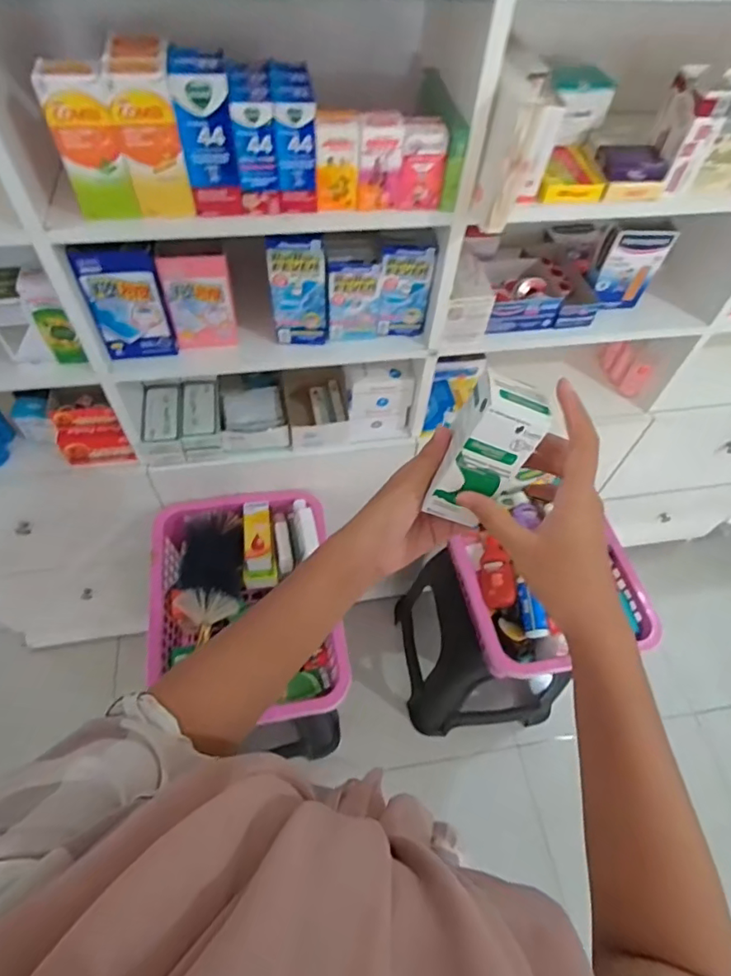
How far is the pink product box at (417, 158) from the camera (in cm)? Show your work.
Endpoints: (428, 117), (416, 210)
Actual size ~ 10.7 cm
Apparent size = sqrt((428 - 416)**2 + (210 - 117)**2) = 94 px
Focal length ~ 540 px
Depth = focal length * actual size / apparent size = 540 * 10.7 / 94 = 61.5 cm
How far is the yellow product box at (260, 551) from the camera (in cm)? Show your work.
Endpoints: (259, 501), (260, 590)
Actual size ~ 16.3 cm
Apparent size = sqrt((260 - 259)**2 + (590 - 501)**2) = 89 px
Depth = focal length * actual size / apparent size = 540 * 16.3 / 89 = 98.9 cm
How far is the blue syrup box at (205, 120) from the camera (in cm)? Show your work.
Endpoints: (194, 50), (214, 216)
Actual size ~ 18.0 cm
Apparent size = sqrt((214 - 194)**2 + (216 - 50)**2) = 167 px
Depth = focal length * actual size / apparent size = 540 * 18.0 / 167 = 58.2 cm
